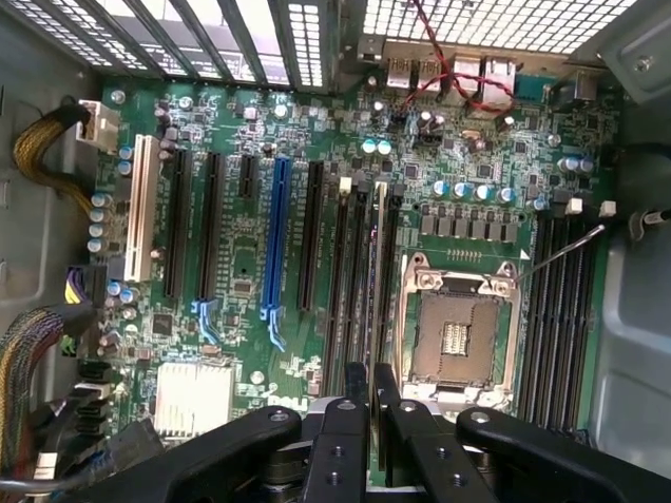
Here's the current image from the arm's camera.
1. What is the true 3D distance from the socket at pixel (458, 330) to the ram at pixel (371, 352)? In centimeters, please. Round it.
The distance is about 6 centimeters.
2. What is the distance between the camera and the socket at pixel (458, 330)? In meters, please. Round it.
It's roughly 0.26 meters from the lens.
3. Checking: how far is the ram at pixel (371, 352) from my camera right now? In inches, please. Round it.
The depth is 10 inches.
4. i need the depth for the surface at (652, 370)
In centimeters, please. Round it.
22 centimeters, roughly.
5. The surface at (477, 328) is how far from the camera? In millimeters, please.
About 258 millimeters from the camera.
